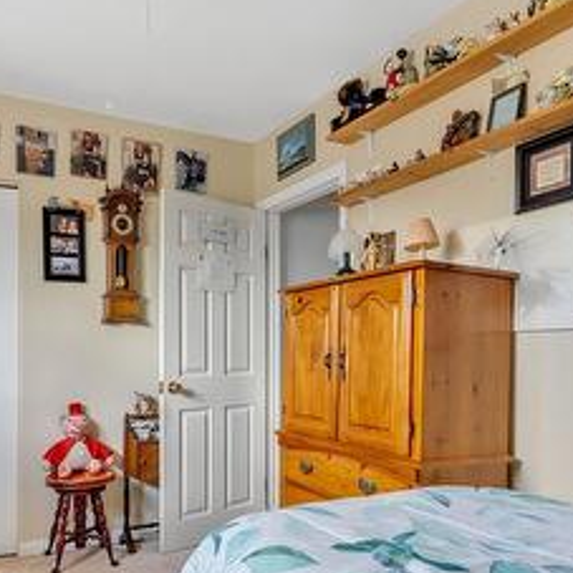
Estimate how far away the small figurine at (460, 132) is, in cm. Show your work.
Edge pixels: (440, 139), (481, 119)
Physical span ≈ 16.9 cm
Apparent span = √((481 − 440)² + (139 − 119)²) = 46 px
Focal length ≈ 560 px
Depth = focal length × physical span / apparent span = 560 × 16.9 / 46 = 205.7 cm
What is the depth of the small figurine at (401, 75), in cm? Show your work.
Edge pixels: (398, 48), (398, 94)
Physical span ≈ 19.2 cm
Apparent span = 94 − 48 = 46 px
Depth = focal length × physical span / apparent span = 560 × 19.2 / 46 = 233.7 cm
